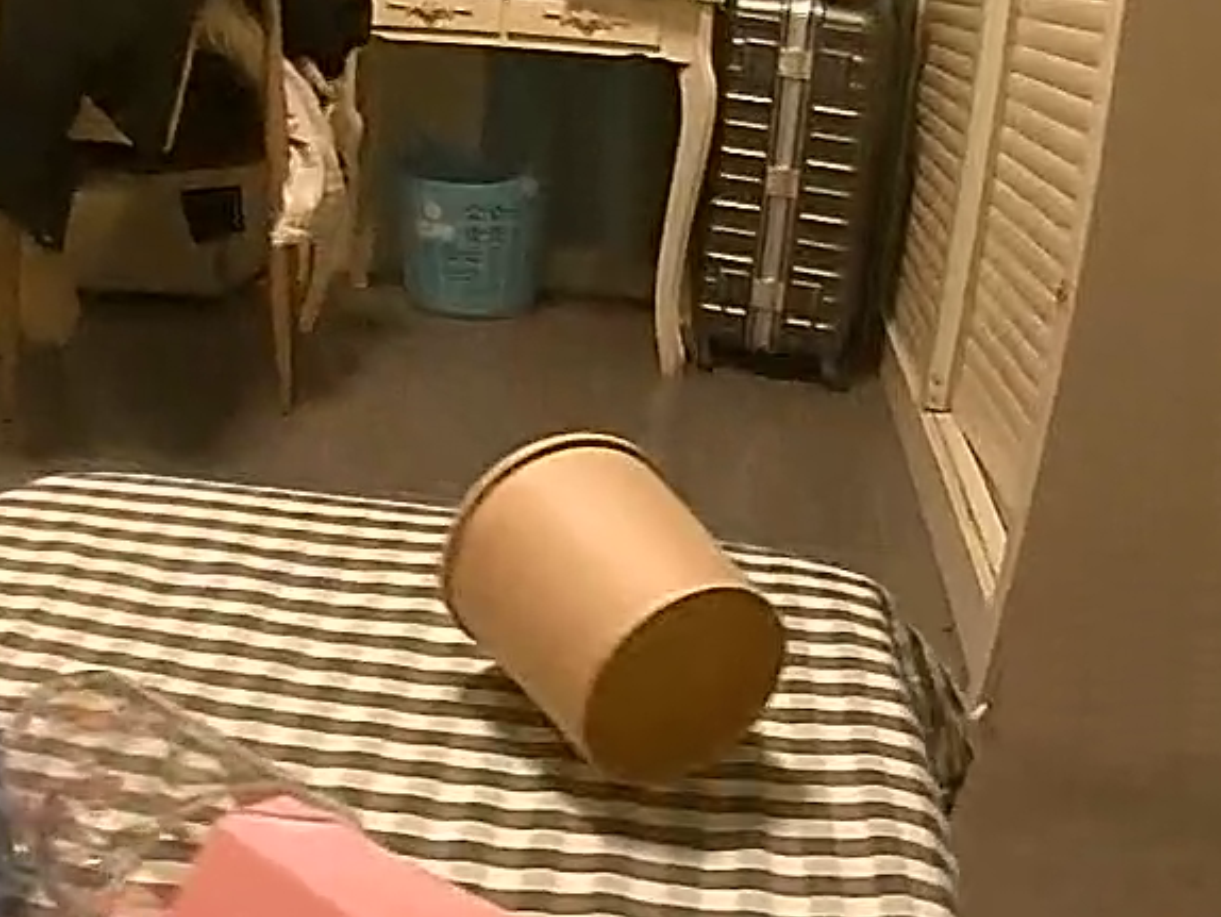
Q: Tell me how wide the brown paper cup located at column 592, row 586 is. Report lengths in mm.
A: roughly 74 mm
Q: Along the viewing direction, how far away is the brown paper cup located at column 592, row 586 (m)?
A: roughly 0.389 m
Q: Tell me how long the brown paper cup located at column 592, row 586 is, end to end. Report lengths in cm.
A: roughly 11.7 cm
